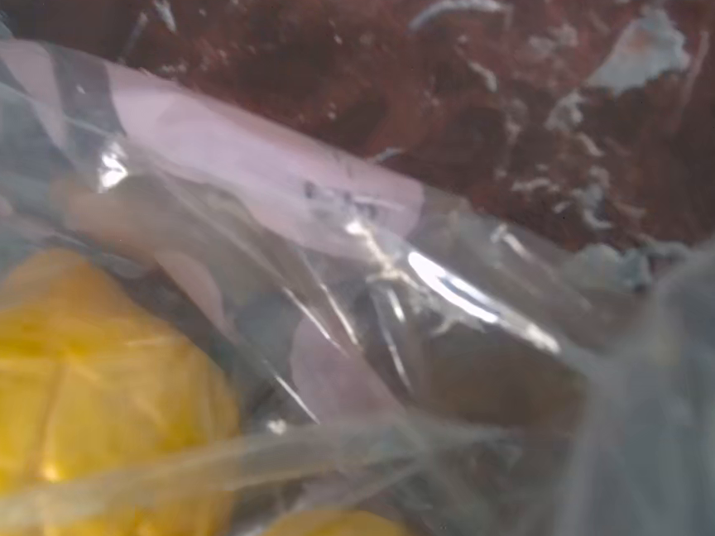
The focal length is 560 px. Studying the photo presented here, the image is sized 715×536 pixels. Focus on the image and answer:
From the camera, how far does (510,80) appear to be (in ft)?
0.339

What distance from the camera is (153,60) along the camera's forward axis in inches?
5.70

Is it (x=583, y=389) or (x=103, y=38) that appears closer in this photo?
(x=583, y=389)

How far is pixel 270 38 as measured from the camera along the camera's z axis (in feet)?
0.419

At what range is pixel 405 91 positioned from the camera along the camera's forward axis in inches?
4.43

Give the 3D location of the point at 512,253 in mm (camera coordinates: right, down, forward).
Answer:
(27, -2, 102)

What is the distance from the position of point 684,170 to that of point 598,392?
35 millimetres

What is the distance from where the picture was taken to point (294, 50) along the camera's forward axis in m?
0.125

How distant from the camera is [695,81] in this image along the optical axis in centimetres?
9.1

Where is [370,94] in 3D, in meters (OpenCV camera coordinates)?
(0.002, -0.033, 0.116)

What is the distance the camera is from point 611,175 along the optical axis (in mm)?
95

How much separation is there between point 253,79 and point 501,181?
0.062 meters

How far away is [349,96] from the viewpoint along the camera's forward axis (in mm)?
118

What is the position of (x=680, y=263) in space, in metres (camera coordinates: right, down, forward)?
(0.050, 0.000, 0.090)

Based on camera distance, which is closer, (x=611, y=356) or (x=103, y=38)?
(x=611, y=356)

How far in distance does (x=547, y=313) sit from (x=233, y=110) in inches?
3.23

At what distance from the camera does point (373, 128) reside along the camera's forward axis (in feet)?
0.378

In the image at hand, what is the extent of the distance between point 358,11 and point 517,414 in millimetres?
80

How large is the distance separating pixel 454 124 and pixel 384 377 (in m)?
0.047
